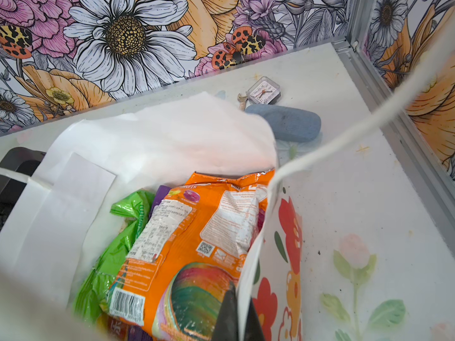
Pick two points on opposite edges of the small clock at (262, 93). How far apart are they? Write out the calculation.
True span ≈ 6.4 cm
Edges: (254, 102), (274, 82)
Apparent span = √((274 - 254)² + (102 - 82)²) = 28 px
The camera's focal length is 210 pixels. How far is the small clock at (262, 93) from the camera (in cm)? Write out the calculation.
Depth = focal length · true span / apparent span = 210 · 6.4 / 28 = 48.0 cm
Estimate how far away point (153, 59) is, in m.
0.57
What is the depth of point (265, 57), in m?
0.60
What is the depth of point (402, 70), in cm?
44.6
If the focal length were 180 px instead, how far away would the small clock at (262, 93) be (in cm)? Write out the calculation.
Depth = focal length · true span / apparent span = 180 · 6.4 / 28 = 41.1 cm
